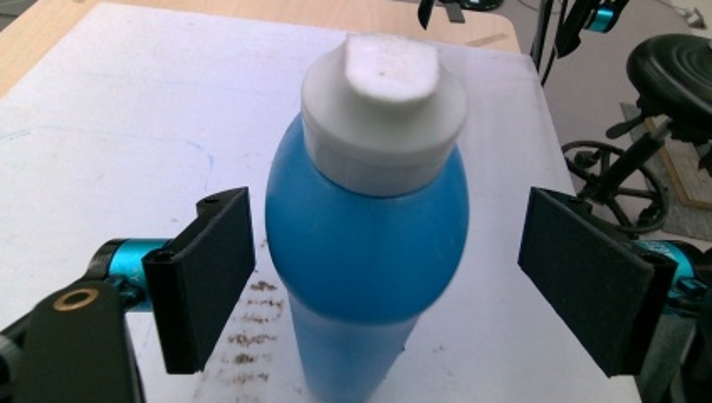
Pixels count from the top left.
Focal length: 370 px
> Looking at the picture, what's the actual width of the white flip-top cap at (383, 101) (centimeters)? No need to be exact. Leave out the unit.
3
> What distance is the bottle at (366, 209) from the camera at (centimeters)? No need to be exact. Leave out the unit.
7
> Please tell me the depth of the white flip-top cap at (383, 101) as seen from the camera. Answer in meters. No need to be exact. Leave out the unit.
0.06
